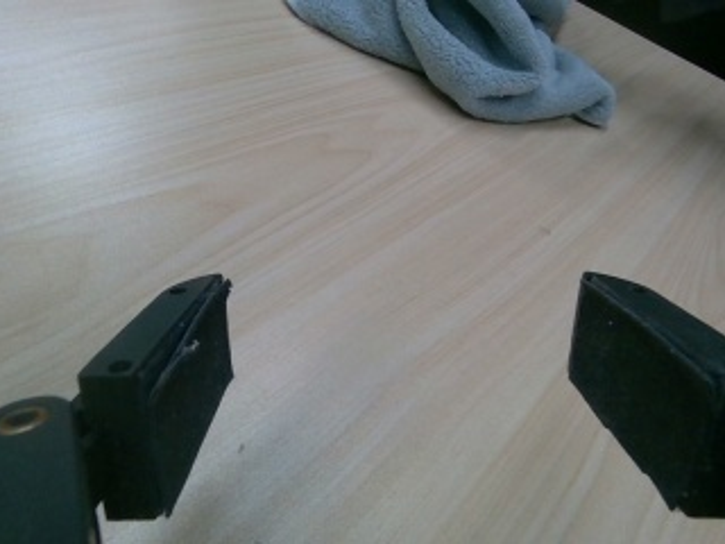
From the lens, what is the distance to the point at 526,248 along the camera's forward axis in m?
0.236

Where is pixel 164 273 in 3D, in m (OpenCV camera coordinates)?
(-0.070, 0.000, 0.172)

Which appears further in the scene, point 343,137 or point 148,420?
point 343,137

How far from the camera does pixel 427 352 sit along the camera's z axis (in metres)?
0.181

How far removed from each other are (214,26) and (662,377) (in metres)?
0.303

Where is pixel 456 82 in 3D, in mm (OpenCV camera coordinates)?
(54, -109, 284)

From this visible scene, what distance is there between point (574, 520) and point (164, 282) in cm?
15.6

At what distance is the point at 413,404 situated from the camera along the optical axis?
166mm

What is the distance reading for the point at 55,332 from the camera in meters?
0.148

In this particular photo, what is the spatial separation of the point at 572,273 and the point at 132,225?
0.630 ft

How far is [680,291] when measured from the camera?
24.8 cm

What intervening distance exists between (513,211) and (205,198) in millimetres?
150

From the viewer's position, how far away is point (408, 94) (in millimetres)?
300

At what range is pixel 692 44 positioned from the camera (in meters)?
0.536

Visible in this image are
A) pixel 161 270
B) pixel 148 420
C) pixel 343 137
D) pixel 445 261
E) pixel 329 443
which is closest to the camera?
pixel 148 420

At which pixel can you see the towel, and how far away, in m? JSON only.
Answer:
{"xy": [474, 44], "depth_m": 0.304}

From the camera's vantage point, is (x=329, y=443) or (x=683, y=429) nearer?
(x=683, y=429)

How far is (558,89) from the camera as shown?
30.8cm
